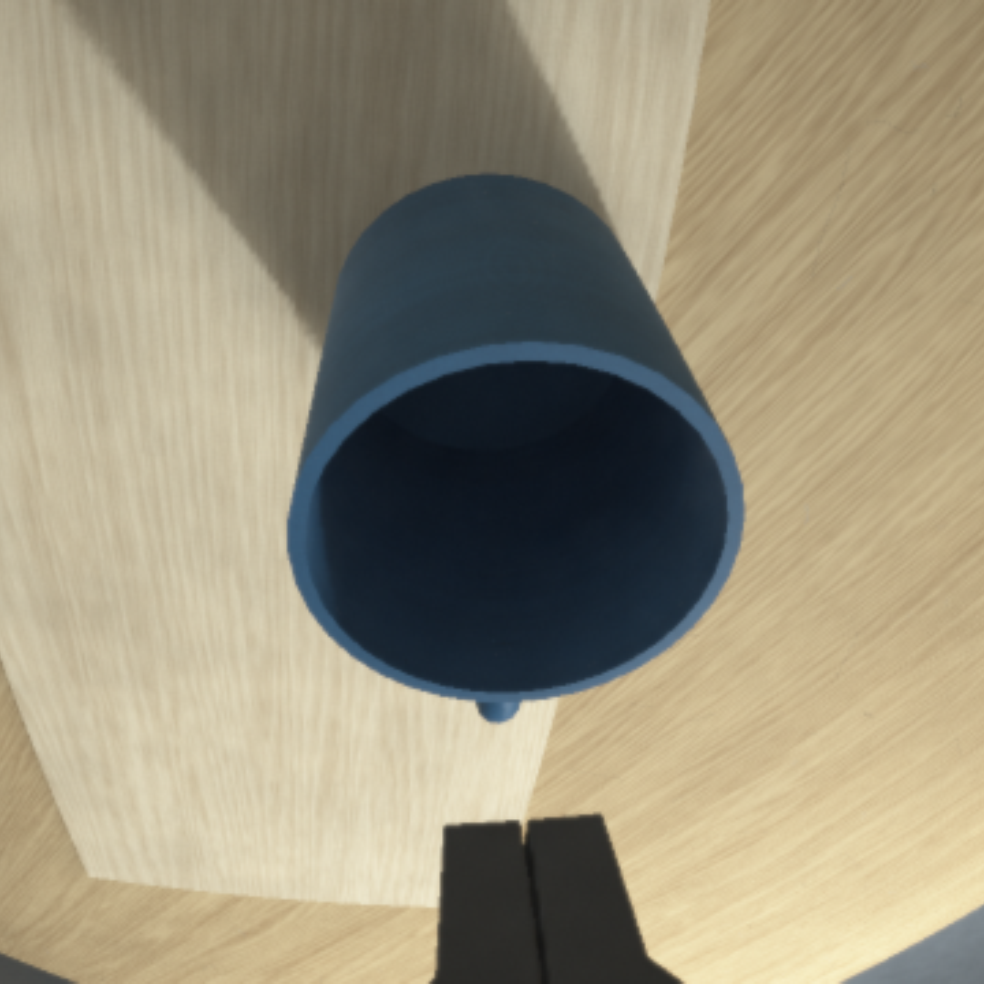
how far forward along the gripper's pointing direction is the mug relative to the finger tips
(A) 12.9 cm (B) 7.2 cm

A

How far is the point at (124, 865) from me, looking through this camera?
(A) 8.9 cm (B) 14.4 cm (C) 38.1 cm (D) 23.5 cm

C

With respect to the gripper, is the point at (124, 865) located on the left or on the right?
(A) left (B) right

A

